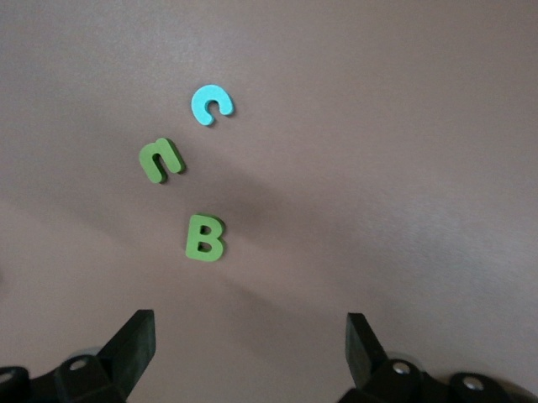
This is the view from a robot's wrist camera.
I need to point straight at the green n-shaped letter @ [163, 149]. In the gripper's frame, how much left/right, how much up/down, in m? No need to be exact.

The gripper should go 0.06 m to the left and 0.09 m up.

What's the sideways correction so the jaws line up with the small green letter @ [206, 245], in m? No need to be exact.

0.04 m to the left, approximately.

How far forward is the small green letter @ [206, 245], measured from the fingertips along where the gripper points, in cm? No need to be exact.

Roughly 7 cm.

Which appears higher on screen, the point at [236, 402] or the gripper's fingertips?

In the picture, the gripper's fingertips appear higher than the point at [236, 402].

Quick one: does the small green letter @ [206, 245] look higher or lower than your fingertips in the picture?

In the picture, the small green letter @ [206, 245] appears higher than the fingertips.

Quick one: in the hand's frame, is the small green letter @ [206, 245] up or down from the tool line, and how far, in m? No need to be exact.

The up/down move of the end effector in its own frame that lines it up with the small green letter @ [206, 245] is 0.03 m up.

